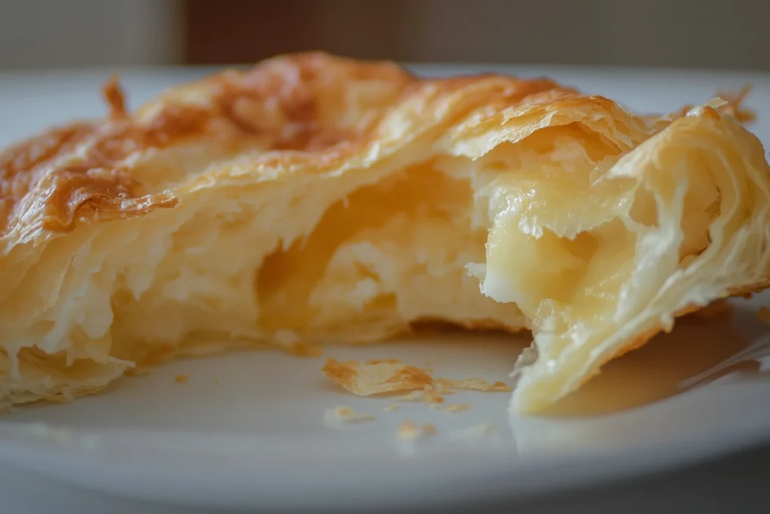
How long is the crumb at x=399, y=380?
25 mm.
